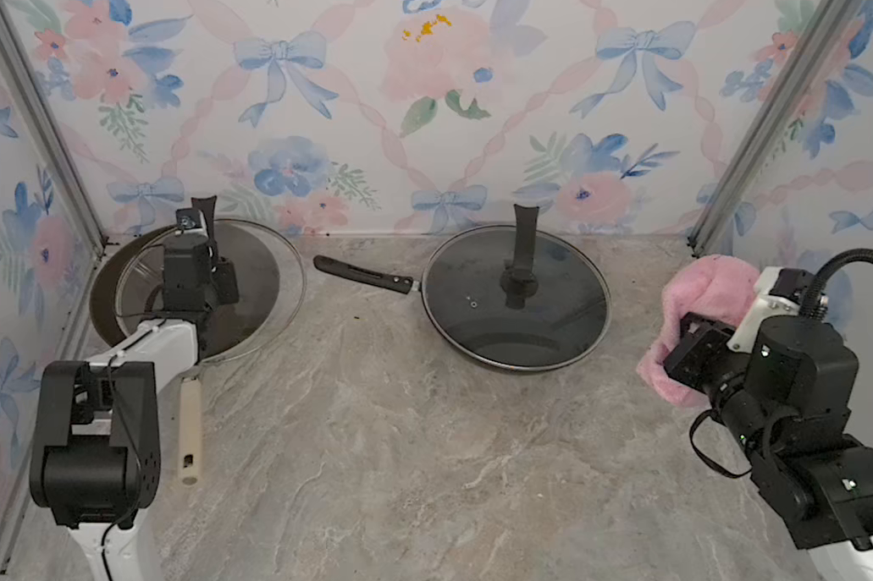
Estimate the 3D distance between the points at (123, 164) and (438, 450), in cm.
74.4
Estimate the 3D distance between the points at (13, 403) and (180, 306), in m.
0.403
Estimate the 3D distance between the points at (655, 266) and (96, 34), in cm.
104.2
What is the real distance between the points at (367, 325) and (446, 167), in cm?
32.5
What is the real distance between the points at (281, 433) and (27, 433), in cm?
42.3
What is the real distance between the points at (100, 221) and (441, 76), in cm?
71.1
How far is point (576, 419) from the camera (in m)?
0.992
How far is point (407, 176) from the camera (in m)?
1.166
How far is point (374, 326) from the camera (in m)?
1.104
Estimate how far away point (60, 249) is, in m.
1.152
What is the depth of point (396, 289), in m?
1.061
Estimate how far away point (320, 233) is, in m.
1.268
